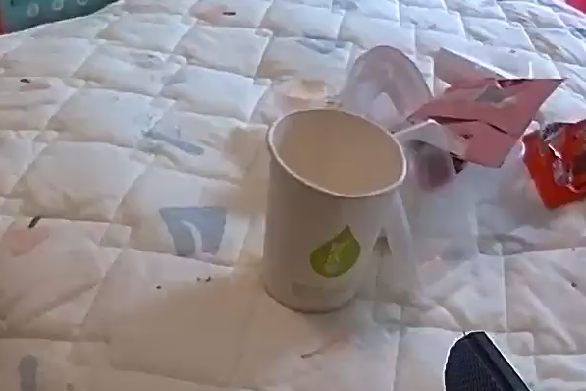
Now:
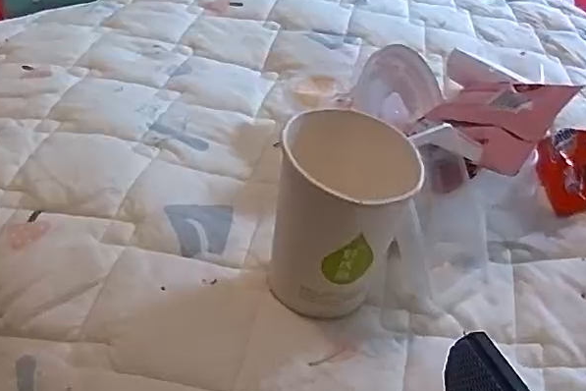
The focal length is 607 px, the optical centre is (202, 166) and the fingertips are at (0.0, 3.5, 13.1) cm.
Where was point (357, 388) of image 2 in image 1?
[349, 379]
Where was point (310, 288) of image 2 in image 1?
[301, 283]
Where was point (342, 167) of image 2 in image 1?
[327, 163]
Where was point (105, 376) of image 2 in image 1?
[105, 373]
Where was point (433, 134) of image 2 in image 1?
[418, 130]
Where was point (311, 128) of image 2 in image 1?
[297, 127]
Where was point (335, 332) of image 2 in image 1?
[327, 325]
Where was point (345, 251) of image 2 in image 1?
[332, 244]
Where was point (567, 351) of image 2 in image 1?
[559, 339]
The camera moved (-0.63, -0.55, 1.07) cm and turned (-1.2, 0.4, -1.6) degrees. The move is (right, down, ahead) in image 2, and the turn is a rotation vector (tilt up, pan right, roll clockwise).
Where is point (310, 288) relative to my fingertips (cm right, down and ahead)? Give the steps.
Same point in image 1: (301, 283)
Lens distortion: small
Corrected for the turn = (301, 283) rotated by (1.2, -0.4, 1.6) degrees = (293, 272)
Disparity in x = 293 - 310 = -17 px
Pixels from centre = 293 - 202 = 91 px
Depth = (focal length * move right - pixels from centre * move ahead) / disparity = (607 * (-0.63) - 91 * 1.07) / (-17) = (-382.41 - 97.37) / (-17) = -479.78 / (-17) = 28.2 cm
Right of the camera: about 5.1 cm
Down from the camera: about 5.8 cm
From the fingertips = (right, down, depth) - fingertips = (5.1, 5.8, 28.2) - (0.0, 3.5, 13.1) = (5.1, 2.3, 15.1) cm
If I closed now, would that point be between the fingertips? no
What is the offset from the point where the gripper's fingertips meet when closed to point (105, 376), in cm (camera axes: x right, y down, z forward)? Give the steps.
Same point in image 1: (105, 373)
Lens distortion: noticeable, but triangulation still works here
Corrected for the turn = (105, 373) rotated by (1.2, -0.4, 1.6) degrees = (96, 356)
Disparity in y = 356 - 376 = -20 px
Pixels from centre = 356 - 166 = 190 px
Depth = (focal length * move down - pixels from centre * move ahead) / disparity = (607 * (-0.55) - 190 * 1.07) / (-20) = (-333.85 - 203.3) / (-20) = -537.15 / (-20) = 26.9 cm
Right of the camera: about -4.5 cm
Down from the camera: about 9.8 cm
From the fingertips = (right, down, depth) - fingertips = (-4.5, 9.8, 26.9) - (0.0, 3.5, 13.1) = (-4.5, 6.3, 13.8) cm
If I closed now, would that point be between the fingertips? no
